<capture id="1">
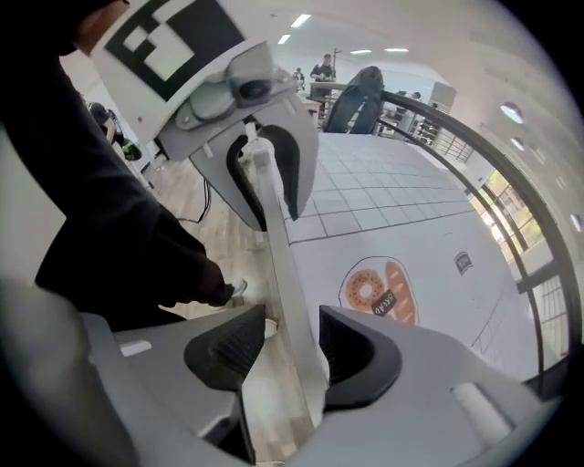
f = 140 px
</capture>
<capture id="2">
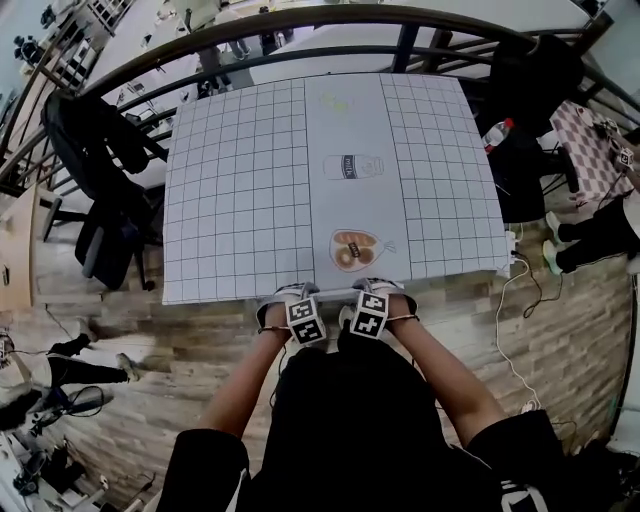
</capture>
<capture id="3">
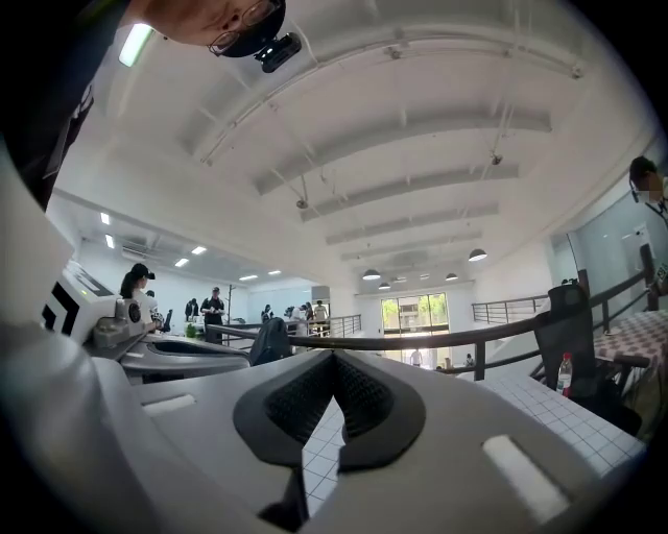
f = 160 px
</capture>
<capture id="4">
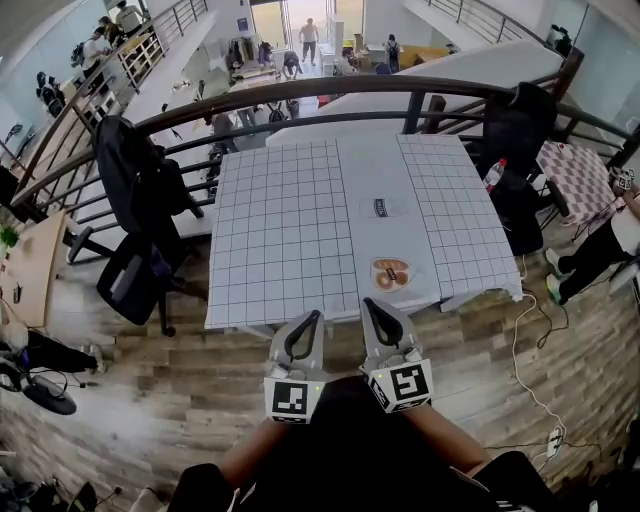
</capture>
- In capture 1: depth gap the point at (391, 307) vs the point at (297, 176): 5 centimetres.
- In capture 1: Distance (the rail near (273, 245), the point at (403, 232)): 27 centimetres.
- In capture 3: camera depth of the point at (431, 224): 399 centimetres.
